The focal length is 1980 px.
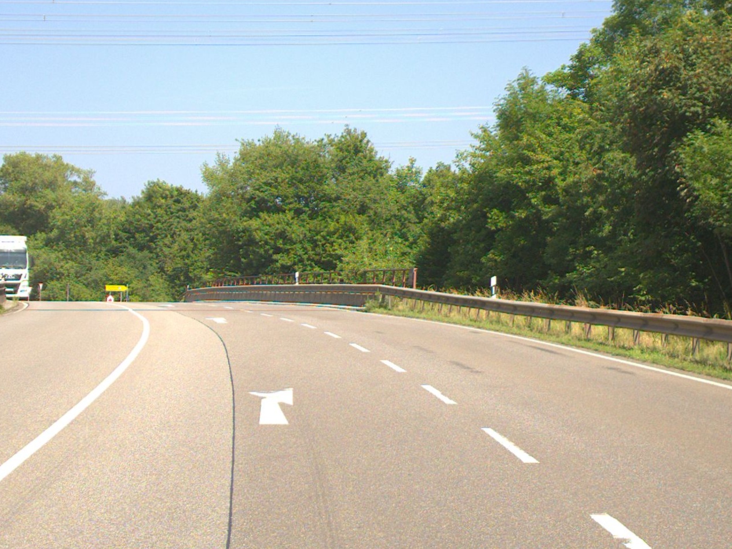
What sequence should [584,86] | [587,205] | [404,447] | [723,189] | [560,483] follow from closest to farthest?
1. [560,483]
2. [404,447]
3. [723,189]
4. [587,205]
5. [584,86]

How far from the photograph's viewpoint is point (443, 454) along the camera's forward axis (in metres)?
15.1

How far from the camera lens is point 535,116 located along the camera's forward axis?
6275 centimetres

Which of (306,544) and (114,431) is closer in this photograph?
(306,544)

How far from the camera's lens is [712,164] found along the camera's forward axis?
4416 cm

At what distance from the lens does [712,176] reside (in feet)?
134

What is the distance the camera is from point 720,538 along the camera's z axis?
1077cm

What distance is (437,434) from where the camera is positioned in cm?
1674

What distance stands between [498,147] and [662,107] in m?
17.4

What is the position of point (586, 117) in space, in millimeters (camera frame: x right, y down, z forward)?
(6827, -4849, 61622)

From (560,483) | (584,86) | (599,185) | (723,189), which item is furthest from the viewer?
(584,86)

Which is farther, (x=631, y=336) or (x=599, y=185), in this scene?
(x=599, y=185)

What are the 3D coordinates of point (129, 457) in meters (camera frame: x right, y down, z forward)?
(-1.72, 1.32, 14.43)

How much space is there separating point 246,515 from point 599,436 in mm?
5890

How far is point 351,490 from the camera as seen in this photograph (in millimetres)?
12665

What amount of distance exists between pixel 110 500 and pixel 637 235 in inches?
1595

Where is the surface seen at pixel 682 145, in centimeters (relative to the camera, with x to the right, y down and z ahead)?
(710, -288, 4466)

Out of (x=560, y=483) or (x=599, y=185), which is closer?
(x=560, y=483)

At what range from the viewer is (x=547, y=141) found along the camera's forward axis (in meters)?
60.1

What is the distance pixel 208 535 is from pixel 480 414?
336 inches

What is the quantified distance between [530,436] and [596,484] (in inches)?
137

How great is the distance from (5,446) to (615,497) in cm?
510

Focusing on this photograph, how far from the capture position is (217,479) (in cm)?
1322
